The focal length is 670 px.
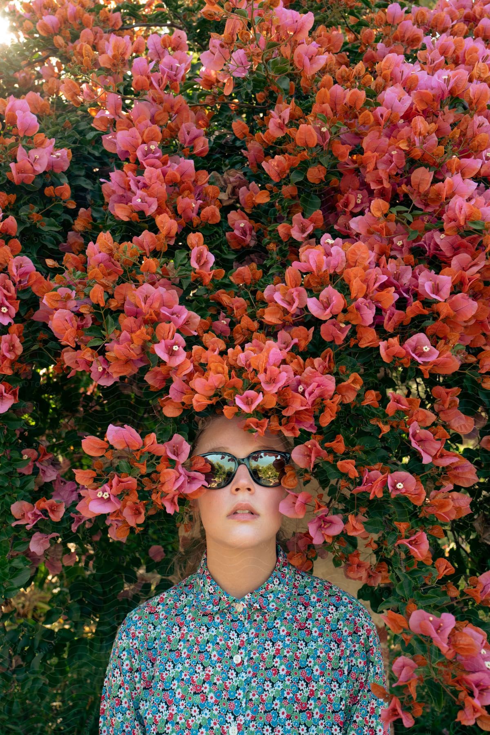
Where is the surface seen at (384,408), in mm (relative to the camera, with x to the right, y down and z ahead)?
(295, 88, 1425)

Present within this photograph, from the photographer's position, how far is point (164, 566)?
67.7 inches

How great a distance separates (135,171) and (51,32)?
0.55 metres

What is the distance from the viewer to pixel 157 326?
3.67 ft

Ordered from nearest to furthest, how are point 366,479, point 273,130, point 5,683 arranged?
point 366,479
point 273,130
point 5,683

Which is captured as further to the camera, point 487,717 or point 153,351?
point 153,351

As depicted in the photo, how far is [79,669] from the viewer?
65.6 inches

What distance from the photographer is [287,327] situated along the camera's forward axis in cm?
124

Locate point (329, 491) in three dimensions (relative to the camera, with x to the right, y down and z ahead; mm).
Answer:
(156, 230, 1242)

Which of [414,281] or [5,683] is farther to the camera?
[5,683]

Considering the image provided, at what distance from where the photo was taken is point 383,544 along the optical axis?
114 centimetres

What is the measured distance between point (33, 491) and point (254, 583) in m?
0.50

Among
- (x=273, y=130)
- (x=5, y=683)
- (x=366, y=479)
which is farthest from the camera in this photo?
(x=5, y=683)

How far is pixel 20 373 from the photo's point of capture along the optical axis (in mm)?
1354

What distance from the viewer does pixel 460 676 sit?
901 mm

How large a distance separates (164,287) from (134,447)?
30 cm

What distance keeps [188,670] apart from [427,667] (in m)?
0.53

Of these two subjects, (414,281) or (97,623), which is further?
(97,623)

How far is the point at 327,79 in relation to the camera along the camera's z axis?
130 cm

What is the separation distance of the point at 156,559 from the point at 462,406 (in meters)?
0.92

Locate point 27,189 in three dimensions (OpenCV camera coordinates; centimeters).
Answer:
(-44, -36, 137)

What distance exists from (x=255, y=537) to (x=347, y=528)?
0.68 feet

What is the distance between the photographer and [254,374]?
1.10m
